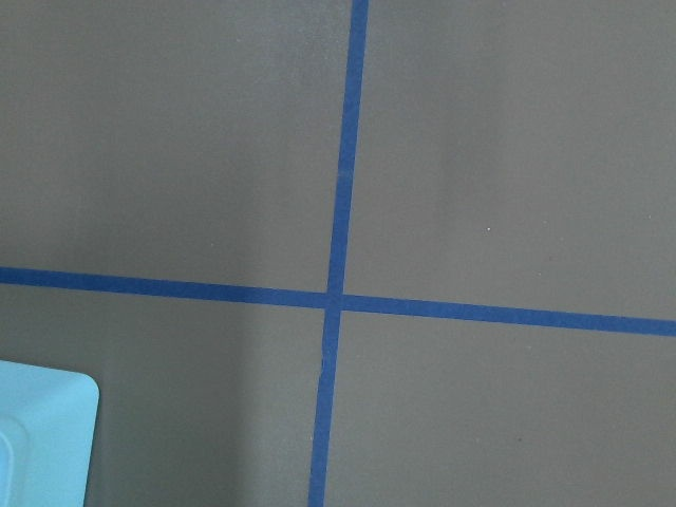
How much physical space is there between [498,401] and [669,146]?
0.647ft

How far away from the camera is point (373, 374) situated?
307mm

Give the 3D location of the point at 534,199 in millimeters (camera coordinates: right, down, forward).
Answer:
(124, -33, 308)

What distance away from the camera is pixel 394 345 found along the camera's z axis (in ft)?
1.01

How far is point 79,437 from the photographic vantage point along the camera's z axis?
27.2 centimetres

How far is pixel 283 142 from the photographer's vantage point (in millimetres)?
299

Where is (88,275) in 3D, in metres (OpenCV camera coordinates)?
(-0.152, 0.014, 0.296)

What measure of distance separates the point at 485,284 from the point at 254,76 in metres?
0.19

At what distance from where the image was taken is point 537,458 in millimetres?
314

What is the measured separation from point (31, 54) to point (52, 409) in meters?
0.21

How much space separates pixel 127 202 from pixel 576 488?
0.34m

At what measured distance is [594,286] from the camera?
312mm

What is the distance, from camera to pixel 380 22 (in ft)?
0.98

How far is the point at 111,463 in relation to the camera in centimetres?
30.0

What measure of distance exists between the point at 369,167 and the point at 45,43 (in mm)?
208

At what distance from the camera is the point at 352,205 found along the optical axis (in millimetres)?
303

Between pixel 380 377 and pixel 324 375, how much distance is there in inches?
1.39

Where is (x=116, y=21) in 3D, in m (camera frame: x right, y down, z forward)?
(-0.133, -0.138, 0.292)
